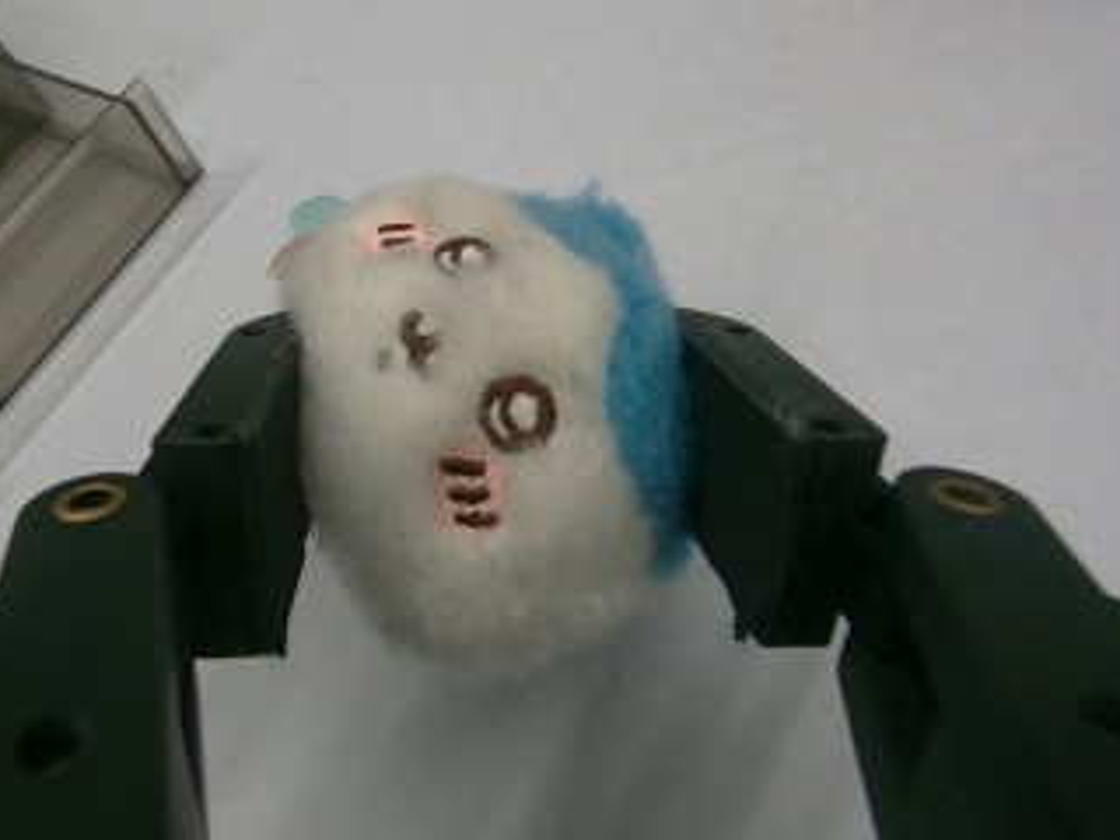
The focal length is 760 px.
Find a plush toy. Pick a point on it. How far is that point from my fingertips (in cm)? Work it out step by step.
Where the fingertips would meet: pixel (482, 387), depth ≈ 10.8 cm
Plush toy: pixel (495, 428), depth ≈ 8.9 cm
Forward = object depth - fingertip depth = 8.9 - 10.8 = -1.9 cm
Right of the fingertips ≈ 0.1 cm
Down from the fingertips ≈ 0.6 cm
Straight-line distance = sqrt(forward^2 + right^2 + down^2) = sqrt((-1.9)^2 + 0.1^2 + 0.6^2) = 2.0 cm
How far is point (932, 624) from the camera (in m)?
0.062
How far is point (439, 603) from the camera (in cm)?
8.9
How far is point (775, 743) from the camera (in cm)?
11.0
